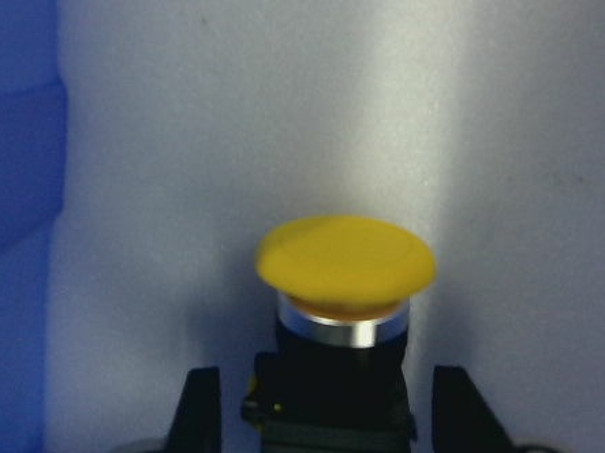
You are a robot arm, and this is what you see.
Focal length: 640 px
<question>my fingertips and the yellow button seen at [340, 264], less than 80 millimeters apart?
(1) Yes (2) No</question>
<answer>1</answer>
